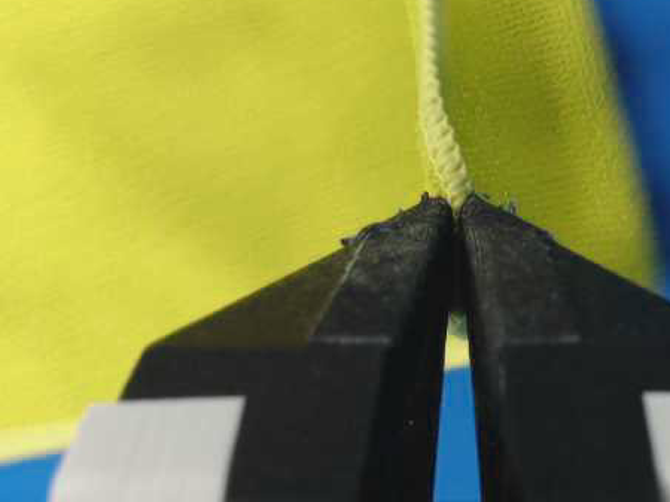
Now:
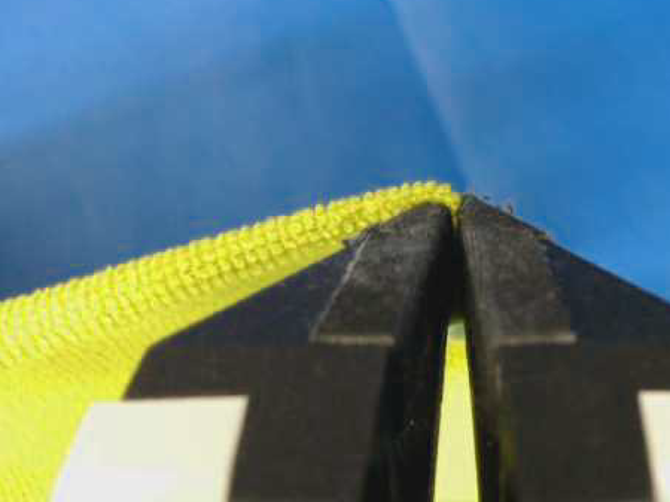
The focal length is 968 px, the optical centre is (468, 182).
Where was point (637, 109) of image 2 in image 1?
out of view
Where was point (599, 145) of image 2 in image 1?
out of view
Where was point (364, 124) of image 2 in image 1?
out of view
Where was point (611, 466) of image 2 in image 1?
on the gripper
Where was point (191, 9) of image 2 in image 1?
out of view
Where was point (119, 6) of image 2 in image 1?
out of view
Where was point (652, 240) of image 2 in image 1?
out of view
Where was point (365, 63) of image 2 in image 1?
out of view
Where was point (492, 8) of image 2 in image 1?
out of view
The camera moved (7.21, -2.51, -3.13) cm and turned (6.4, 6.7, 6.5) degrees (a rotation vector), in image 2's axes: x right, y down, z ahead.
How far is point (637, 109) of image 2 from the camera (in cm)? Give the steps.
In image 1: out of view, so can't triangulate
Estimated depth ≈ 27.4 cm
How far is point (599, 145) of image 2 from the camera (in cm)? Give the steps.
In image 1: out of view, so can't triangulate
Estimated depth ≈ 27.0 cm
